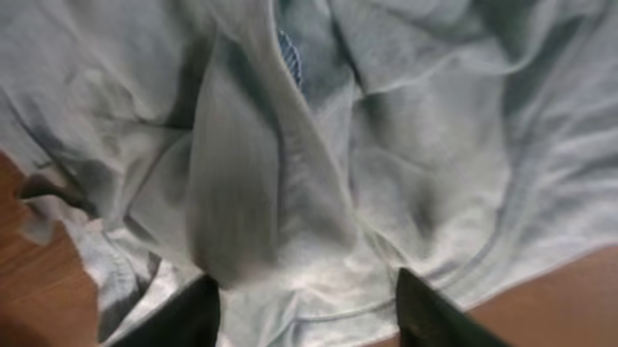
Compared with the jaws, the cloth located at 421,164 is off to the right.
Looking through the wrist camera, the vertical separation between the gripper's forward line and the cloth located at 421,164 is 3.0 centimeters up.
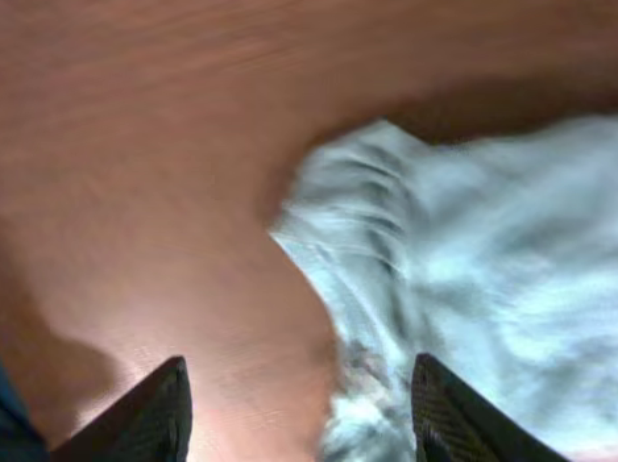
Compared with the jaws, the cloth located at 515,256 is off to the right.
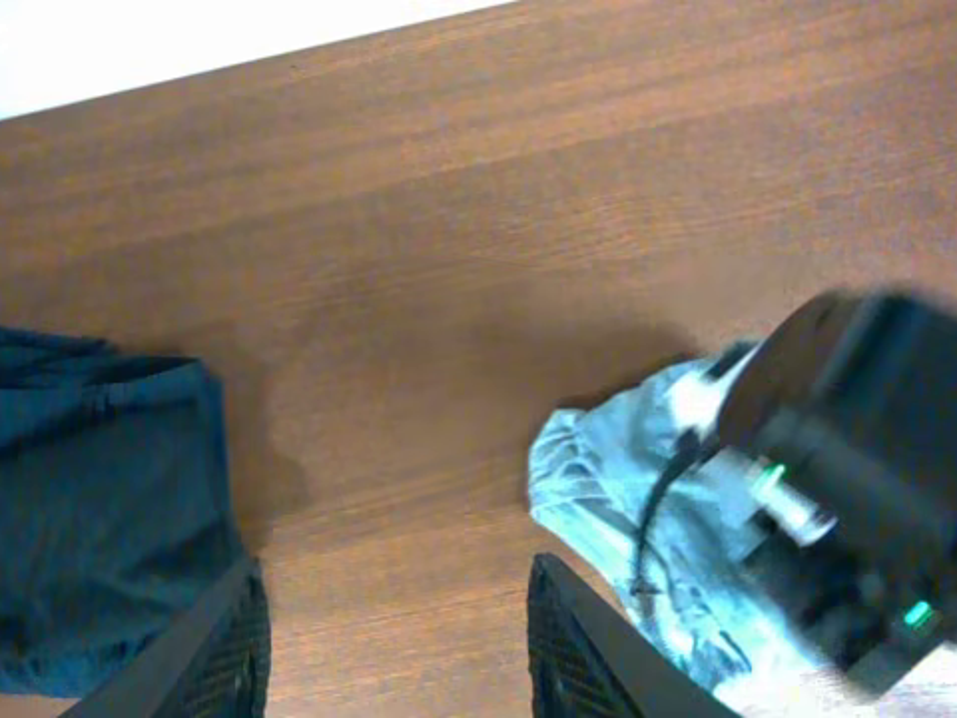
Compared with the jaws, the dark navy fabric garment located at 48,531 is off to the left.
